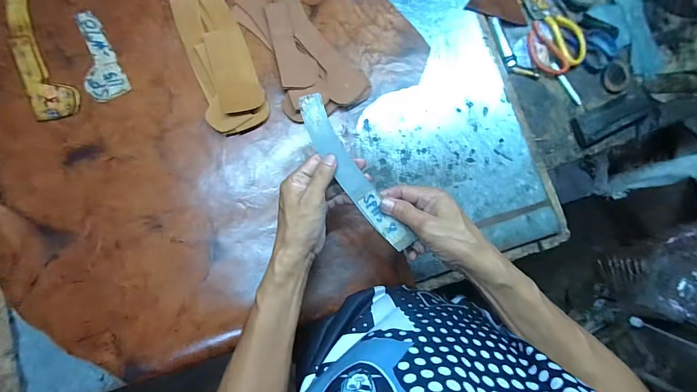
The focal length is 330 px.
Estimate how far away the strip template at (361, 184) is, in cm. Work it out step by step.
Edge pixels: (300, 96), (403, 249)
Real size ≈ 21.5 cm
Size in pixels = √((403 - 300)² + (249 - 96)²) = 184 px
Distance from the camera = focal length × real size / size in pixels = 330 × 21.5 / 184 = 38.6 cm
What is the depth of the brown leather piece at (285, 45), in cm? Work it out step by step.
Edge pixels: (281, 1), (302, 88)
Real size ≈ 13.4 cm
Size in pixels = √((302 - 281)² + (88 - 1)²) = 89 px
Distance from the camera = focal length × real size / size in pixels = 330 × 13.4 / 89 = 49.7 cm
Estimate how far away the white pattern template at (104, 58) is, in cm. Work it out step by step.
Edge pixels: (75, 15), (114, 98)
Real size ≈ 12.9 cm
Size in pixels = √((114 - 75)² + (98 - 15)²) = 92 px
Distance from the camera = focal length × real size / size in pixels = 330 × 12.9 / 92 = 46.3 cm
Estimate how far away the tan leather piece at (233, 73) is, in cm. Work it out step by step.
Edge pixels: (221, 29), (245, 111)
Real size ≈ 12.3 cm
Size in pixels = √((245 - 221)² + (111 - 29)²) = 85 px
Distance from the camera = focal length × real size / size in pixels = 330 × 12.3 / 85 = 47.8 cm
